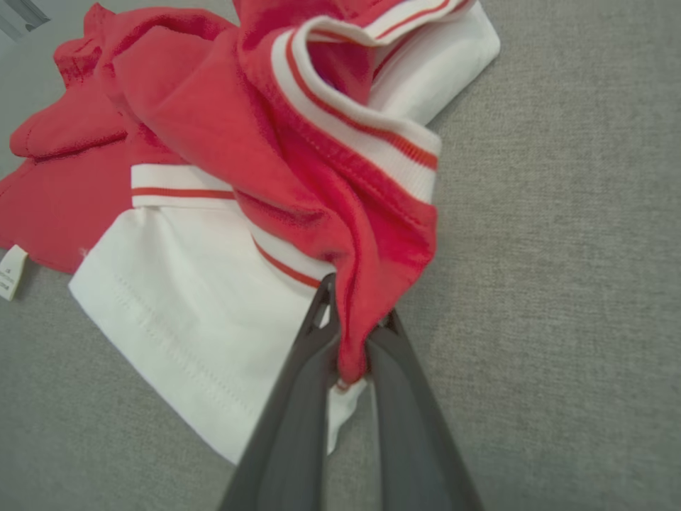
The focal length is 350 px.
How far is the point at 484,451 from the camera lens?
0.373 feet

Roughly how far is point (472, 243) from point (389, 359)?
0.079 m

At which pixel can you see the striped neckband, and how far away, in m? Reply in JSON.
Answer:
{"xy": [352, 135], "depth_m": 0.094}

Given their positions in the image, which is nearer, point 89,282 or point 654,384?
point 654,384

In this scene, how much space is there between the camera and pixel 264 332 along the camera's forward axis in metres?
0.124

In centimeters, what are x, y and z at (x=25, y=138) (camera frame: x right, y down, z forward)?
(-23.6, -8.8, 25.1)

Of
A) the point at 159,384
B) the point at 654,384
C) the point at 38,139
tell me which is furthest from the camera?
the point at 38,139

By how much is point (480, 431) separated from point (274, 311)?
0.080m

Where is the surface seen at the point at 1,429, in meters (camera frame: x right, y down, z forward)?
(-0.201, 0.104, 0.195)

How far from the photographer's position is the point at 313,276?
0.113m

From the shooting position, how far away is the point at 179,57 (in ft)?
0.457

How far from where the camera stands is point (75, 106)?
24.8cm

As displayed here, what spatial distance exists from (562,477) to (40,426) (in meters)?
0.247

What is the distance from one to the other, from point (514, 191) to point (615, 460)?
0.310 ft

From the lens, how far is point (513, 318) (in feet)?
0.401

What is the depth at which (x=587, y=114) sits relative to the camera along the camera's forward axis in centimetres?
13.9

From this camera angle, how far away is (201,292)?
5.29 inches

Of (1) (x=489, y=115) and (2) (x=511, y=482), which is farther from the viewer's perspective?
(1) (x=489, y=115)
